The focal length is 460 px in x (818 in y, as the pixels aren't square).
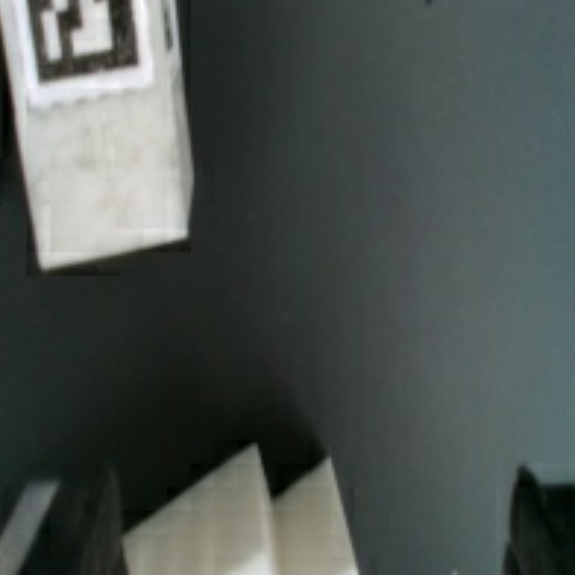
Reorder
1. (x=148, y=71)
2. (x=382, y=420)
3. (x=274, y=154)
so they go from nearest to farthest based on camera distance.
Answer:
(x=148, y=71) < (x=274, y=154) < (x=382, y=420)

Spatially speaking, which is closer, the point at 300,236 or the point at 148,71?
the point at 148,71

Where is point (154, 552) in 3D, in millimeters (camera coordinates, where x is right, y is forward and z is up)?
(-39, 136, -43)

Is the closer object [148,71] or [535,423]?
[148,71]

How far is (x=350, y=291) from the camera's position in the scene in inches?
5.58

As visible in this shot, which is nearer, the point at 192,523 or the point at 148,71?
the point at 148,71

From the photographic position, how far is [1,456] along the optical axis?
0.136 metres

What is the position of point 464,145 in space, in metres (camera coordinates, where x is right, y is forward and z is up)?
(0.053, 0.138, 0.024)

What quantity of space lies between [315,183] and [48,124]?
6.9 centimetres

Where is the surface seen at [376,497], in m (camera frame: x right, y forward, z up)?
(0.030, 0.157, -0.040)

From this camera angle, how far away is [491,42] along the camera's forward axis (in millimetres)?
133

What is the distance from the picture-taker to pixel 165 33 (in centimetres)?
9.5

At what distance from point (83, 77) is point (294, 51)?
0.056 m

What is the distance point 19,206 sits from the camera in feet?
0.405

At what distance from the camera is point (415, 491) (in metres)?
0.159

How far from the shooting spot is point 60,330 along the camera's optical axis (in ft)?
0.431

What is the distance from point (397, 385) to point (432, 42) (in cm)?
6.0

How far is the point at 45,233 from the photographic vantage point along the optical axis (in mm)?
96

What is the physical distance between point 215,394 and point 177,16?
6.2cm

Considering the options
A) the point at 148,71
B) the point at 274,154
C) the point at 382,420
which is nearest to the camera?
the point at 148,71

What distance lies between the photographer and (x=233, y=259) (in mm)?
135

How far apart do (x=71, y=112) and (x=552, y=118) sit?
133 mm

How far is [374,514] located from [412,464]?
16mm
